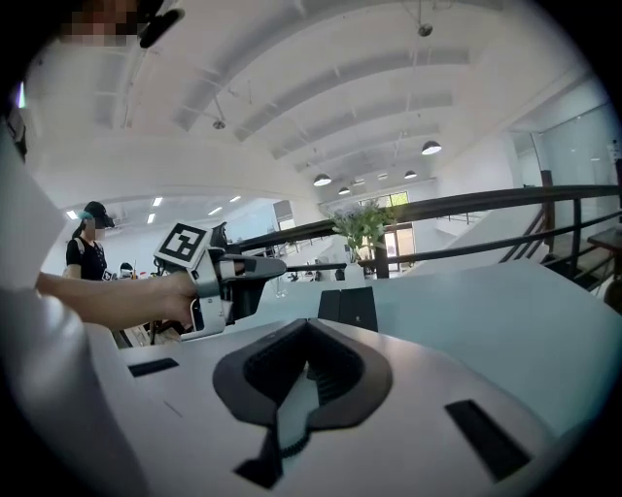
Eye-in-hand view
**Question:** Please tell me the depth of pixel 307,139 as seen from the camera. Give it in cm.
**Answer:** Maybe 397.3 cm.

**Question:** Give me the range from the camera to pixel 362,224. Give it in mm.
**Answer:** 413 mm from the camera.

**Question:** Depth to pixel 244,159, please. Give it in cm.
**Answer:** Depth: 372.9 cm.

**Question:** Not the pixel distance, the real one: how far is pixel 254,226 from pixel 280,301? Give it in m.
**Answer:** I get 5.727 m.

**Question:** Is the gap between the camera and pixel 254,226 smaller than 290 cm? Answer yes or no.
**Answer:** no

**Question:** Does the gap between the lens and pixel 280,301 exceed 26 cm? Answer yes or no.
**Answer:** yes

